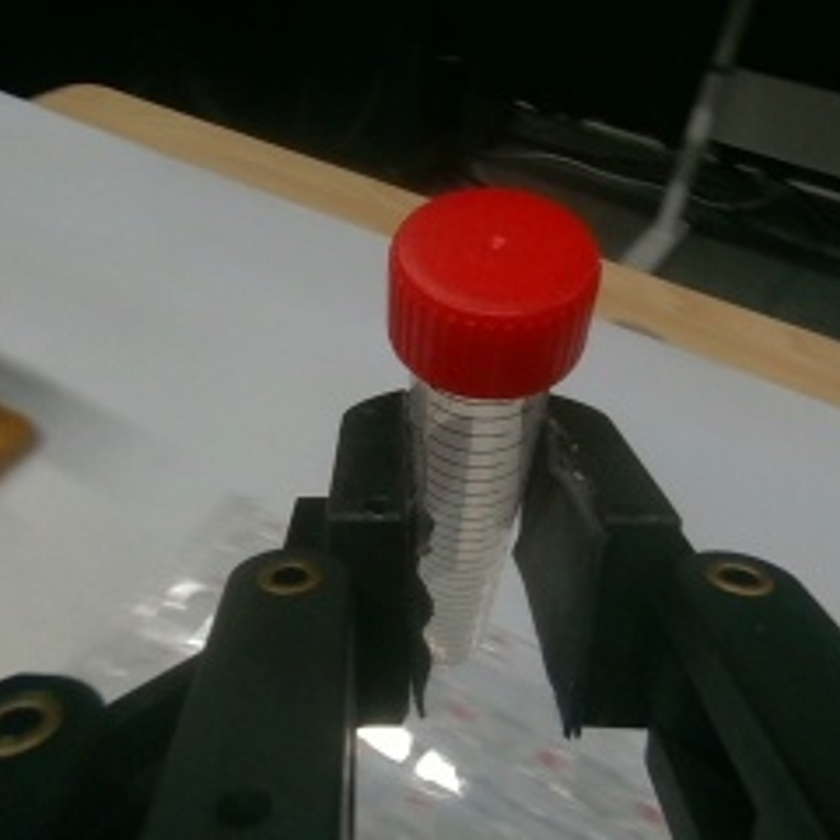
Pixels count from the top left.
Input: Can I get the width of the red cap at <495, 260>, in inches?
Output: 0.6 inches.
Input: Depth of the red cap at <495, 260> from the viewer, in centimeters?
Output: 5.9 centimeters.
